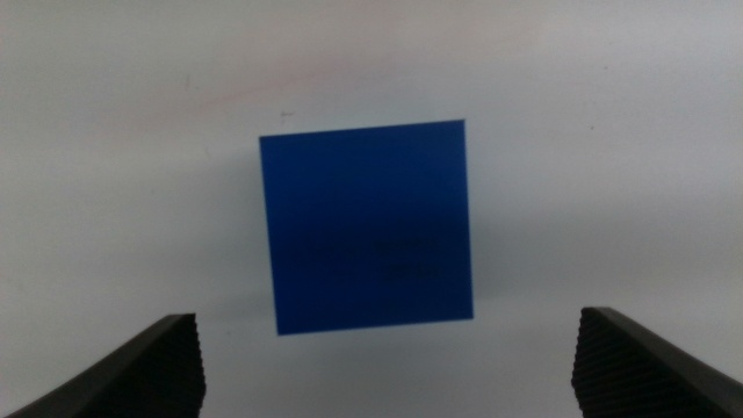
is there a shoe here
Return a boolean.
False
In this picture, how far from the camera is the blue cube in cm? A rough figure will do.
13
